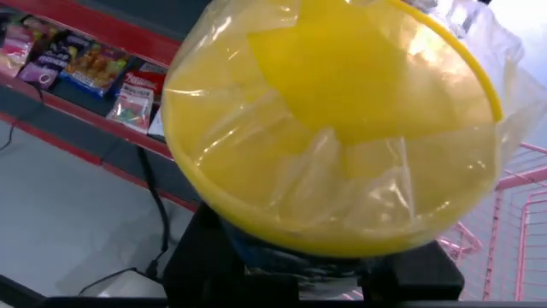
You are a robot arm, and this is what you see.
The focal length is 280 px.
Estimate how far from the lens the point at column 136, row 162 is. Report lengths in millimeters.
=> 1167 millimetres.
Depth reading at the point at column 172, row 37? Report lengths in millimeters.
=> 359 millimetres.
How far is the point at column 14, row 182 from me, looking through this camera? Report lengths in millimeters.
=> 1214 millimetres.
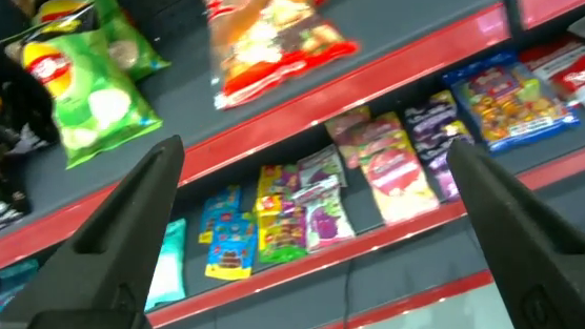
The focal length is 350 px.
Estimate how far from the lens the point at column 150, row 111 is. Report lengths in millimeters.
=> 498 millimetres.
Depth reading at the point at column 343, row 19? Report lengths in millimeters.
=> 457 millimetres.
How far is the point at column 11, row 132 from me, looking through this camera? Report lengths in millimeters.
=> 569 millimetres.
